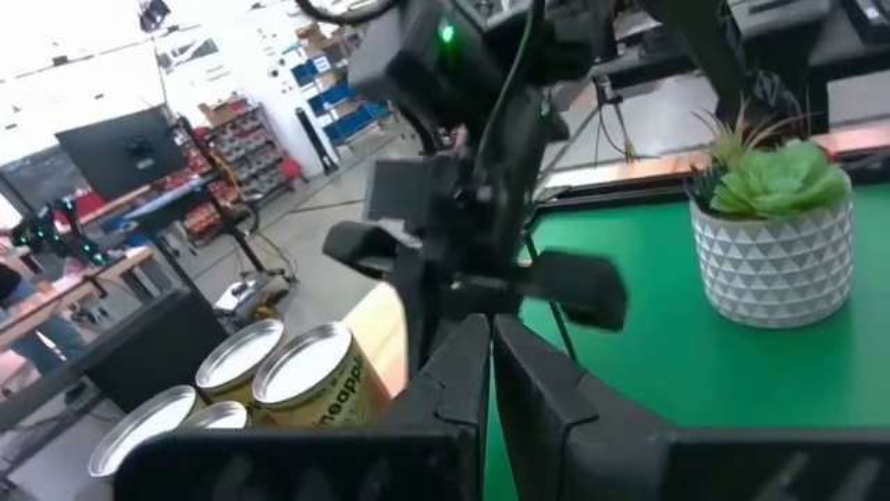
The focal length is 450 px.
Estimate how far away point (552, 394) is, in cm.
6.6
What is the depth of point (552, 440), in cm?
6.2
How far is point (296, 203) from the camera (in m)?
5.439
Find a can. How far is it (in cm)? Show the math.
Position in the image: (320, 388)
Opposite edges: (273, 416), (366, 357)
Size in the image = sqrt((366 - 273)^2 + (416 - 357)^2) = 110 px
Actual size: about 6.3 cm
Depth = focal length * actual size / size in the image = 450 * 6.3 / 110 = 25.8 cm
